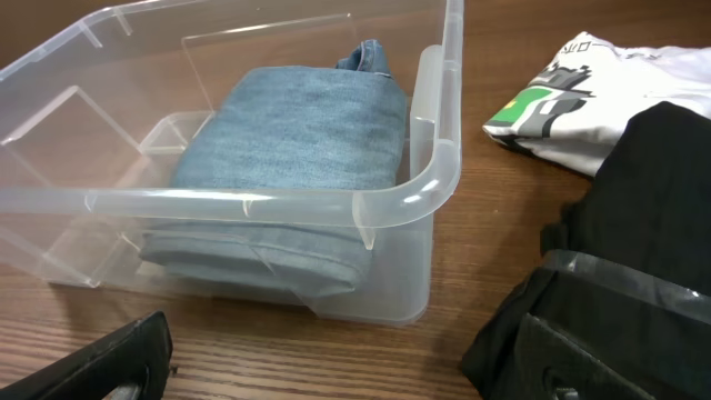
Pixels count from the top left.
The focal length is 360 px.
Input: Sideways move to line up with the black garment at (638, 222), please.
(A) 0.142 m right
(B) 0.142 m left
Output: (A) 0.142 m right
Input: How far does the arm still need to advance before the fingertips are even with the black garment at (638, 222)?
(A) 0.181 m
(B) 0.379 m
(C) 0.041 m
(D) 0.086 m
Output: (D) 0.086 m
